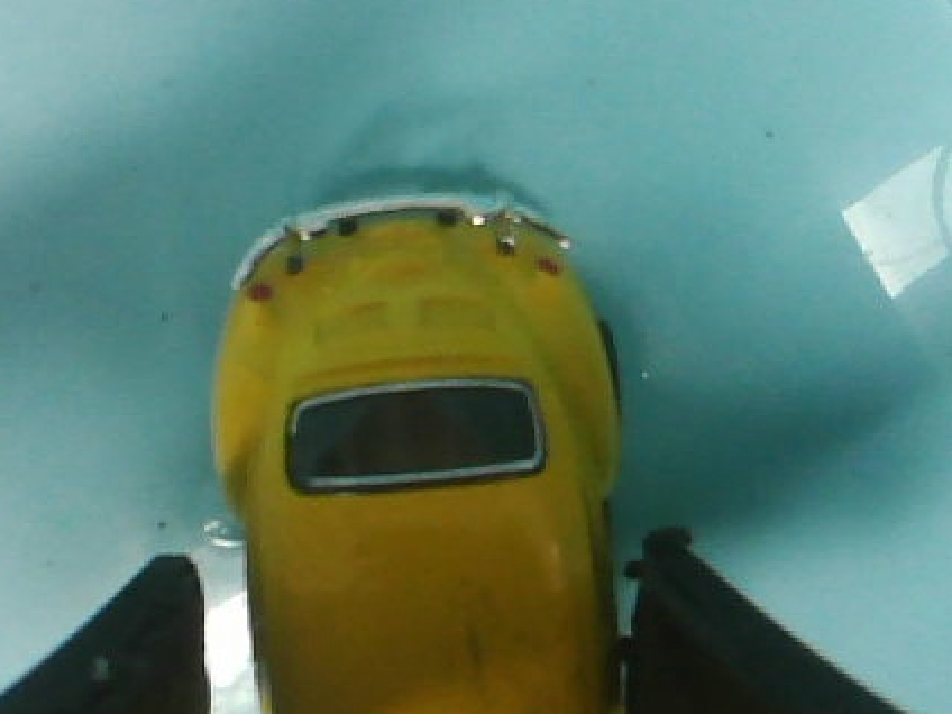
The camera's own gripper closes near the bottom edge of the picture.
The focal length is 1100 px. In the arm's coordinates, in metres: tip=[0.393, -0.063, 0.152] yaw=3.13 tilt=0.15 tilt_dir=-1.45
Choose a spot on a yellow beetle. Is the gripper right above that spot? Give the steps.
Yellow beetle: at (418, 427)
Spot straight below the gripper: (404, 685)
Error right in the picture: about 0.001 m
Error up in the picture: about 0.028 m
Picture right, in the arm's axes = (cos(yaw), sin(yaw)) = (cos(3.13), sin(3.13)) = (-1.000, 0.012)
Picture up, in the arm's axes = (-sin(yaw), cos(yaw)) = (-0.012, -1.000)
Move = error right * picture right + error up * picture up = 0.001 * (-1.000, 0.012) + 0.028 * (-0.012, -1.000) = (-0.001, -0.028) m
Target = tip + move = (0.393, -0.063) + (-0.001, -0.028) = (0.392, -0.091) m
Length of the move = sqrt((-0.001)^2 + (-0.028)^2) = 0.028 m
Lined up (within 0.02 m)? 0.028 >= 0.02, so no
